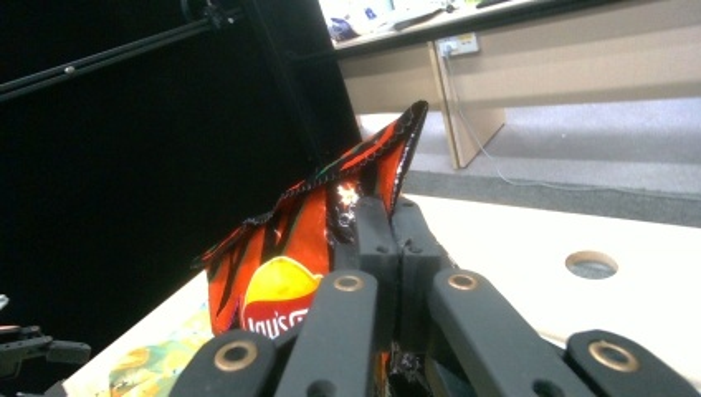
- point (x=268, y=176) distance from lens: 158 centimeters
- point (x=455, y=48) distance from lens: 141 centimeters
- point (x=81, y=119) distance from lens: 111 centimeters
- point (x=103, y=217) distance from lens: 118 centimeters
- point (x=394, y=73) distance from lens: 168 centimeters
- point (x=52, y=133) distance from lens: 107 centimeters
